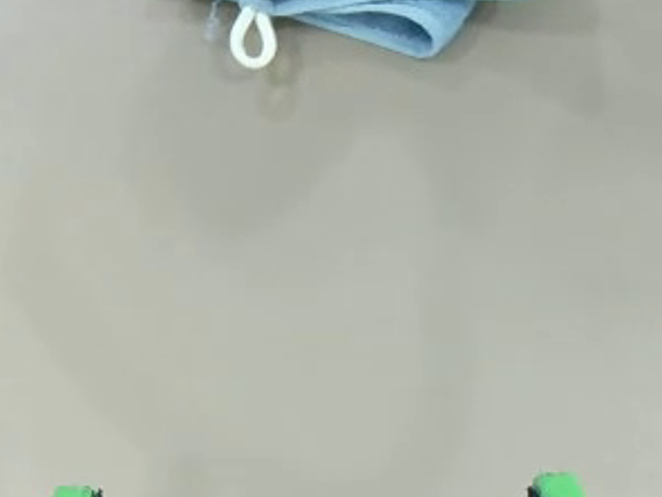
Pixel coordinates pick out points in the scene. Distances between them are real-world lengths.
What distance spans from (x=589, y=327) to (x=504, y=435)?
0.063 metres

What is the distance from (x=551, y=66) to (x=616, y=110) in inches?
1.57

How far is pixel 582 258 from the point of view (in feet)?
1.192

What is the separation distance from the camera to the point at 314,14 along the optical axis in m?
0.404

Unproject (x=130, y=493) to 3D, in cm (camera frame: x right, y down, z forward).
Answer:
(-8.4, 10.3, 32.5)

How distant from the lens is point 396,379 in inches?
13.52

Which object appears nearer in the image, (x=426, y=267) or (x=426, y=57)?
(x=426, y=267)

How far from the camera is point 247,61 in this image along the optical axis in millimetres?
393

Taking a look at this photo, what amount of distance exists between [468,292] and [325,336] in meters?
0.067

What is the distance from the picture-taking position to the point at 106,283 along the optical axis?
0.356 meters

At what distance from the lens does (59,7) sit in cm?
40.7

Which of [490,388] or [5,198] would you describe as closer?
[490,388]

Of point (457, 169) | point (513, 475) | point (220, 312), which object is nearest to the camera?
point (513, 475)

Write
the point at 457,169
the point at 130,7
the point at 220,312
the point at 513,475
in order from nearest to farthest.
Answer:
1. the point at 513,475
2. the point at 220,312
3. the point at 457,169
4. the point at 130,7

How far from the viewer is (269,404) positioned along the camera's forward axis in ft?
1.112

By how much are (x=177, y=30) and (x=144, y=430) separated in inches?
7.92

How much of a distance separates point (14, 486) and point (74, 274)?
0.327 ft

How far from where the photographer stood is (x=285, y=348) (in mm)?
348

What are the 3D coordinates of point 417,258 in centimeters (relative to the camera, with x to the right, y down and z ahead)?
(3.9, 0.4, 36.2)

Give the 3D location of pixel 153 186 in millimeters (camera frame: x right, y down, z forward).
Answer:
(-83, -29, 372)

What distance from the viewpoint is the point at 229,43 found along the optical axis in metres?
0.399

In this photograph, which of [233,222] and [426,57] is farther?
[426,57]

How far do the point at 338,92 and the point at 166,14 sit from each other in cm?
10.1
